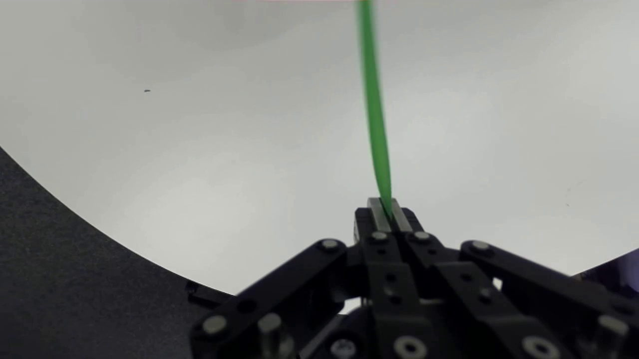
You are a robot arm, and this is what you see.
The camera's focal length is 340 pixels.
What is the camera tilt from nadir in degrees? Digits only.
40
